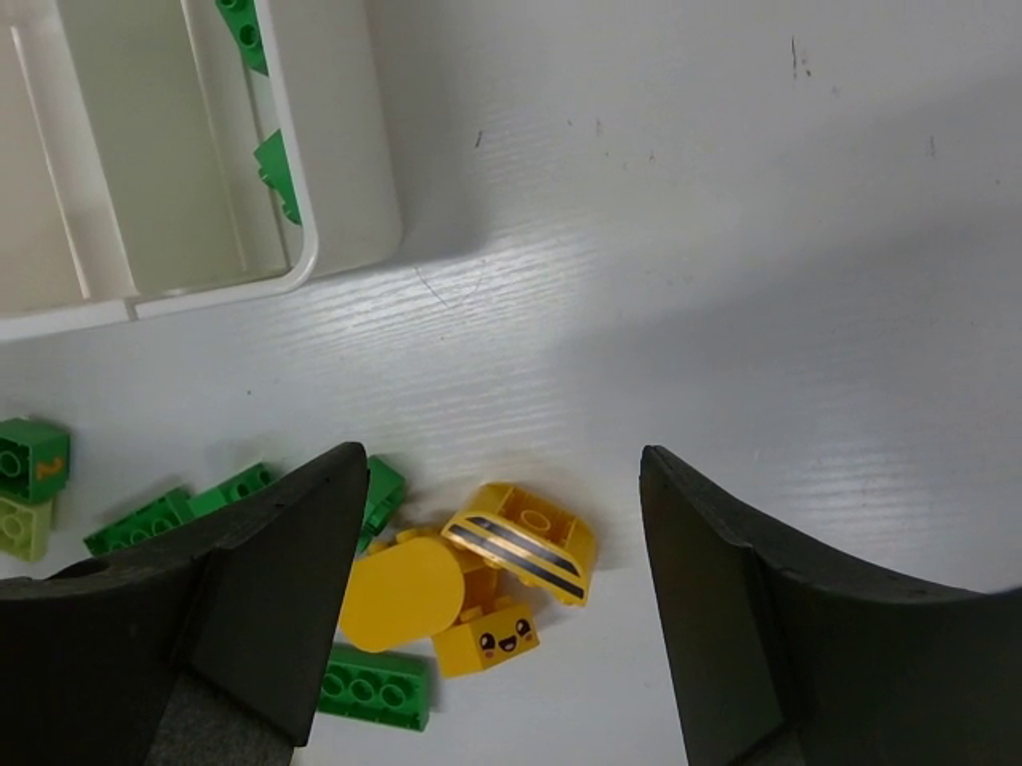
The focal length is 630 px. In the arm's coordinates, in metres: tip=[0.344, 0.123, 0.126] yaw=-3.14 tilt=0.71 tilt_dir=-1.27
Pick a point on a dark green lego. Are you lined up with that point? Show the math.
Dark green lego: pixel (243, 24)
Where the gripper would land if it went straight down: (580, 374)
Error right in the picture ≈ -0.122 m
Error up in the picture ≈ 0.130 m
Picture right, in the arm's axes = (cos(yaw), sin(yaw)) = (cos(-3.14), sin(-3.14)) = (-1.000, -0.002)
Picture up, in the arm's axes = (-sin(yaw), cos(yaw)) = (0.002, -1.000)
Move = error right × picture right + error up × picture up = -0.122 × (-1.000, -0.002) + 0.130 × (0.002, -1.000) = (0.122, -0.130) m
New position = tip + move = (0.344, 0.123) + (0.122, -0.130) = (0.466, -0.007) m
Distance to move = √(0.122² + (-0.130)²) = 0.178 m
Lined up (within 0.02 m)? 0.178 ≥ 0.02, so no
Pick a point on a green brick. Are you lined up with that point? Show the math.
Green brick: pixel (34, 447)
Where the gripper would land if it went straight down: (580, 374)
Error right in the picture ≈ -0.262 m
Error up in the picture ≈ -0.046 m
Picture right, in the arm's axes = (cos(yaw), sin(yaw)) = (cos(-3.14), sin(-3.14)) = (-1.000, -0.002)
Picture up, in the arm's axes = (-sin(yaw), cos(yaw)) = (0.002, -1.000)
Move = error right × picture right + error up × picture up = -0.262 × (-1.000, -0.002) + (-0.046) × (0.002, -1.000) = (0.262, 0.047) m
New position = tip + move = (0.344, 0.123) + (0.262, 0.047) = (0.606, 0.170) m
Distance to move = √(0.262² + 0.047²) = 0.266 m
Lined up (within 0.02 m)? 0.266 ≥ 0.02, so no
